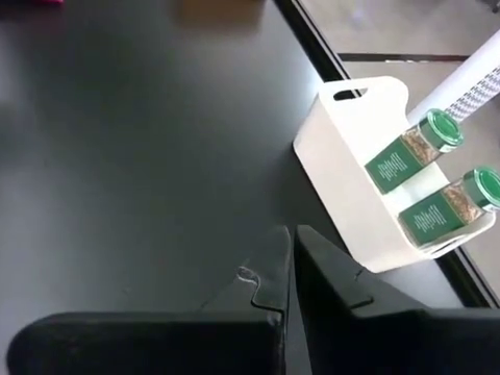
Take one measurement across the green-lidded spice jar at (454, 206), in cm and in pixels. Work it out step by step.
True span ≈ 4.1 cm
Endpoints: (445, 186), (464, 225)
Apparent span = √((464 - 445)² + (225 - 186)²) = 43 px
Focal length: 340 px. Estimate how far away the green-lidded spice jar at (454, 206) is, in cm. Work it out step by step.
Depth = focal length × true span / apparent span = 340 × 4.1 / 43 = 32.4 cm
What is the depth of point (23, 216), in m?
0.259
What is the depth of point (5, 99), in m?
0.299
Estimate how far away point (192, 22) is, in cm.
44.3
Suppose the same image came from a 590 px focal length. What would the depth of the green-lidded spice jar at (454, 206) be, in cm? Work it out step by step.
Depth = focal length × true span / apparent span = 590 × 4.1 / 43 = 56.3 cm
